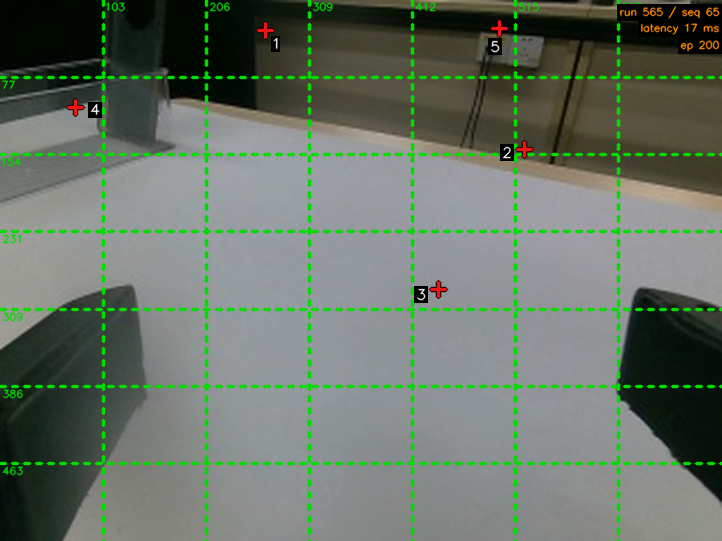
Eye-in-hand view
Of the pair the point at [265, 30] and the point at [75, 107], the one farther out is the point at [265, 30].
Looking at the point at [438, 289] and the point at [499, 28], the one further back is the point at [499, 28].
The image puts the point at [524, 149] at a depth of 152.4 centimeters.
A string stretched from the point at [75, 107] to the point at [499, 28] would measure 94.7 centimeters.
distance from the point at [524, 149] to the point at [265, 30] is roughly 94.6 centimeters
